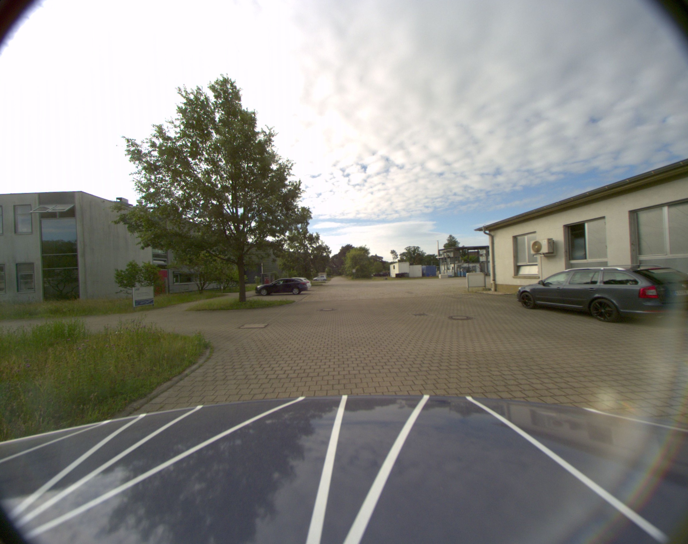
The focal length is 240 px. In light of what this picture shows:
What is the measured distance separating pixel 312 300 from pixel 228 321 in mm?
7151

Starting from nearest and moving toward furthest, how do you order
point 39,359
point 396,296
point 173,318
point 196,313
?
point 39,359, point 173,318, point 196,313, point 396,296

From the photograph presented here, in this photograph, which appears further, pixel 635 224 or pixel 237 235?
pixel 237 235

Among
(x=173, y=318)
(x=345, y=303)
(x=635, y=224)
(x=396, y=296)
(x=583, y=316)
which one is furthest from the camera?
(x=396, y=296)

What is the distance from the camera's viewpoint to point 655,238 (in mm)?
7584

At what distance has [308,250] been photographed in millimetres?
42139

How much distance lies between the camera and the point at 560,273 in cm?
1076

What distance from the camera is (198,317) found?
1081cm

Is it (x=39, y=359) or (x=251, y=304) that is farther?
(x=251, y=304)

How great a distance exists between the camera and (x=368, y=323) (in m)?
9.08

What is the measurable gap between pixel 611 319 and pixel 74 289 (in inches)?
1192

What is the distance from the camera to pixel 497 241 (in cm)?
1492

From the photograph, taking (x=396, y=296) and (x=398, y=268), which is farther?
(x=398, y=268)

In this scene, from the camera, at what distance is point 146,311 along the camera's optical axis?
41.8ft

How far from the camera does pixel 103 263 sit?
58.9 feet

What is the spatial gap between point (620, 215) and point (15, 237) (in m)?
33.1

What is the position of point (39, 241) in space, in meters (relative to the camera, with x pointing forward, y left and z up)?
(16.55, 20.96, 2.27)

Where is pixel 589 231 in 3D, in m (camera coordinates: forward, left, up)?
(9.64, -9.73, 1.72)

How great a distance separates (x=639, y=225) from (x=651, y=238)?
2.15 ft

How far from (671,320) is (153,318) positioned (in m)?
17.1

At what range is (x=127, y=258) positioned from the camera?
20016 mm

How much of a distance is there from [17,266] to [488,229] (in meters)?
31.4

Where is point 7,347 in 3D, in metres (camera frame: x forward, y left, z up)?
(5.04, 7.05, -1.51)
